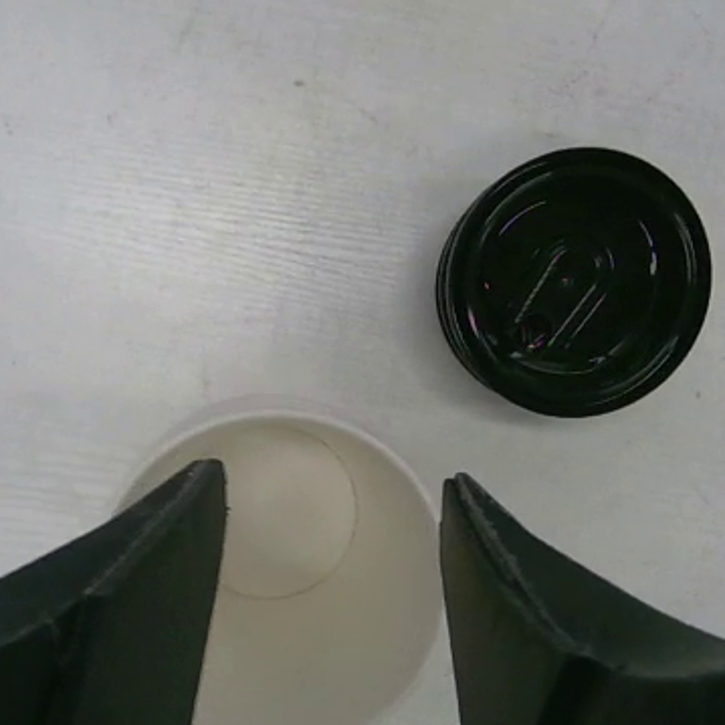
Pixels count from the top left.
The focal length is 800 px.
Using depth, how far is the lidless tan paper cup at (x=277, y=691) from the black lid at (x=574, y=271), in cm? Roughly is fine. Reply in plain English.

From the lidless tan paper cup at (x=277, y=691) to the black lid at (x=574, y=271) it is 17 cm.

Which is at a greater distance from the camera, the lidless tan paper cup or the black lid? Reply in plain English.

Ranking the lidless tan paper cup and the black lid by depth, the farther comes out as the black lid.

Am I right that the black lid is wider than 20 cm? Return a boolean.

False

